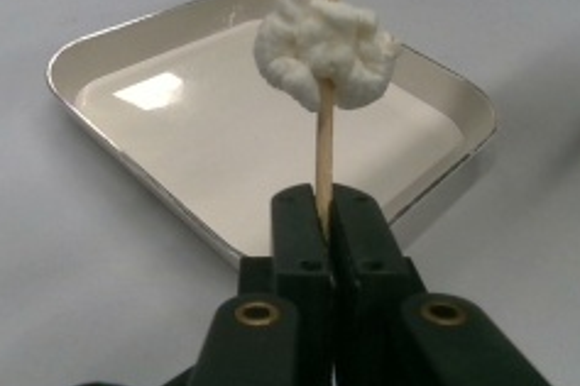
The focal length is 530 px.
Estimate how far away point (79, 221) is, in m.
0.180
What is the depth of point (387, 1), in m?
0.332
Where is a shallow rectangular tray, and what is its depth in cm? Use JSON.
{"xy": [157, 81], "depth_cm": 23.7}
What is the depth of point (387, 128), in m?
0.235
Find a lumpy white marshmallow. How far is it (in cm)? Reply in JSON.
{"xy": [324, 42], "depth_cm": 10.6}
